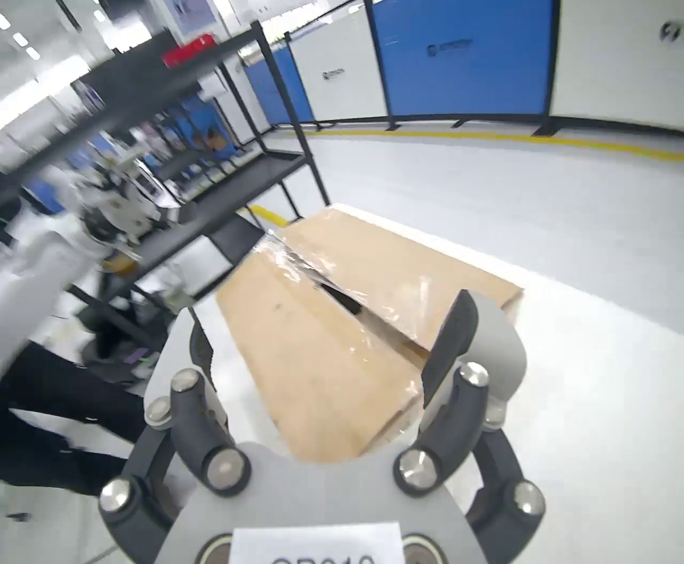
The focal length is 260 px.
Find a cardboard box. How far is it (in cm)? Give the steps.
Location: (335, 308)
Opposite edges: (269, 411), (411, 240)
Span in pixels = √((411 − 269)² + (411 − 240)²) = 222 px
Physical span ≈ 23.3 cm
Depth = focal length × physical span ÷ span in pixels = 260 × 23.3 ÷ 222 = 27.3 cm
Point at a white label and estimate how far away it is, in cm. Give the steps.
Location: (340, 543)
Opposite edges: (231, 543), (401, 543)
Span in pixels = 401 − 231 = 170 px
Physical span ≈ 3.2 cm
Depth = focal length × physical span ÷ span in pixels = 260 × 3.2 ÷ 170 = 4.9 cm
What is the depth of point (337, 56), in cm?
243.5
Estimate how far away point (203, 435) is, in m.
0.064
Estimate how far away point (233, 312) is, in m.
0.334
